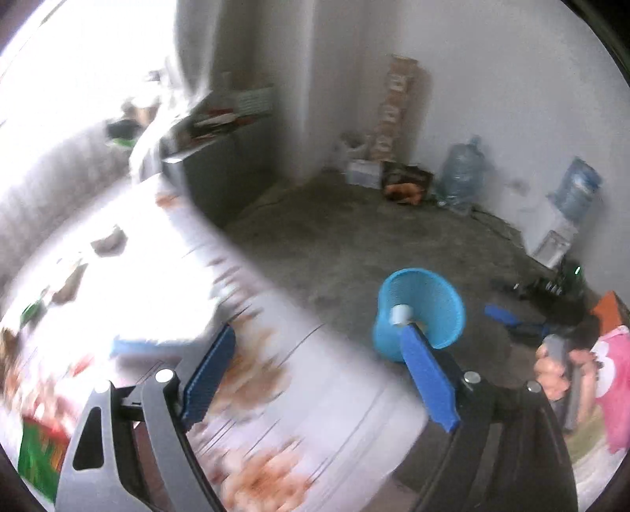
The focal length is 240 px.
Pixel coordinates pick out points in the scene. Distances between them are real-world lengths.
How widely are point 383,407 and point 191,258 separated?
11.58 inches

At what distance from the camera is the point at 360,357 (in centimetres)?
24.5

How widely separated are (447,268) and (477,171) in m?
0.678

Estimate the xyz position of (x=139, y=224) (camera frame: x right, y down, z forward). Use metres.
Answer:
(-0.305, -0.073, 0.343)

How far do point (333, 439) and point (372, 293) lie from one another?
0.747 meters

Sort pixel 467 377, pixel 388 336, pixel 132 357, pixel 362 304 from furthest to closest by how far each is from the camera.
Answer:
1. pixel 362 304
2. pixel 388 336
3. pixel 132 357
4. pixel 467 377

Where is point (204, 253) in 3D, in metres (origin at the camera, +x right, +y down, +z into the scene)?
(-0.150, -0.017, 0.311)

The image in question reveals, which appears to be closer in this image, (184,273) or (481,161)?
(184,273)

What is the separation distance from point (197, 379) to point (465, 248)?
1.352 m

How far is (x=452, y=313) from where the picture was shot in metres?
0.597

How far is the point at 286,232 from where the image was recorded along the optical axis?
107.5 cm

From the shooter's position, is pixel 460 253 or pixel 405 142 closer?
pixel 460 253

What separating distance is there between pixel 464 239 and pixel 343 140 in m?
0.972

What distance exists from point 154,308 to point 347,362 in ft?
0.767

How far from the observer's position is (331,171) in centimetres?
148.6

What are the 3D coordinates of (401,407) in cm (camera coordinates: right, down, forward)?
(8.8, 14.0, 20.2)

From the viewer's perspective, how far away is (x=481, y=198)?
53.93 inches

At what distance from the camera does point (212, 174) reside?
85.2cm

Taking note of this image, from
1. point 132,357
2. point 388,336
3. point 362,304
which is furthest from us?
point 362,304

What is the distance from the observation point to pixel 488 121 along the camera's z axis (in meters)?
1.018

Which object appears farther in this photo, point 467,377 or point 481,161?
point 481,161

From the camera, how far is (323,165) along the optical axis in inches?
57.04

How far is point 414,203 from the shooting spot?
1255 mm
